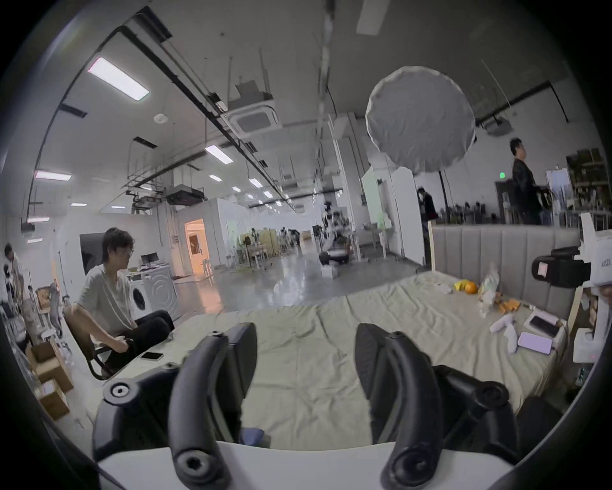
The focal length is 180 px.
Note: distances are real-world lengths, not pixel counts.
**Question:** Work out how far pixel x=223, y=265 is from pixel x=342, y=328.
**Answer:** Approximately 22.9 feet.

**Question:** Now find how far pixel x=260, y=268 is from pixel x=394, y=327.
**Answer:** Looks like 18.4 feet.

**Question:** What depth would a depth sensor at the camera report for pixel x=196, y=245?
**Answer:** Roughly 22.6 feet.

